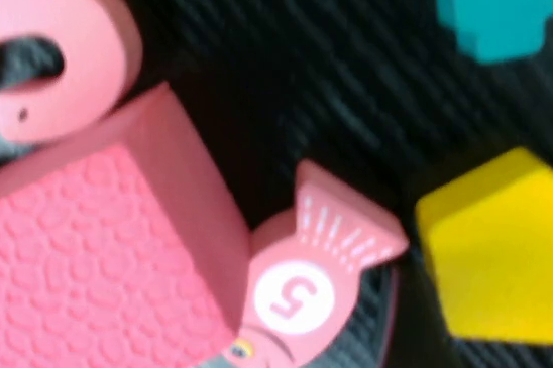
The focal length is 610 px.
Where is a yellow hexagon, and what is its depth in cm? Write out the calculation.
Pixel: (510, 247)
Edge pixels: (505, 143), (505, 341)
Apparent size = 341 - 143 = 198 px
Real size ~ 3.9 cm
Depth = focal length * real size / apparent size = 610 * 3.9 / 198 = 12.0 cm
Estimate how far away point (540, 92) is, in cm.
11.8
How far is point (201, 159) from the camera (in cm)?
11.6
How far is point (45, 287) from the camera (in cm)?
9.0
